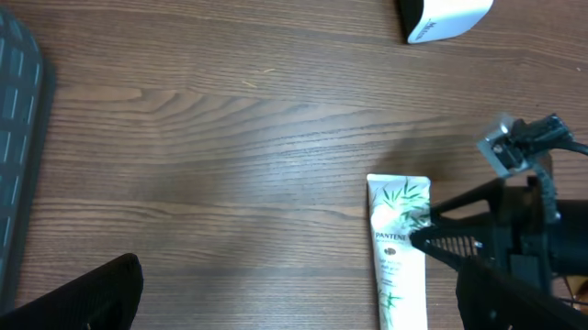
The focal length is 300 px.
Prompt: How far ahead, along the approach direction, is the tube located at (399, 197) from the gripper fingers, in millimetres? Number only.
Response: 223

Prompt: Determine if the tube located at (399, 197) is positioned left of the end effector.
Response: No

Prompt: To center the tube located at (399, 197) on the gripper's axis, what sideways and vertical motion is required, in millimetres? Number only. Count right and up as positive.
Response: [119, -112]

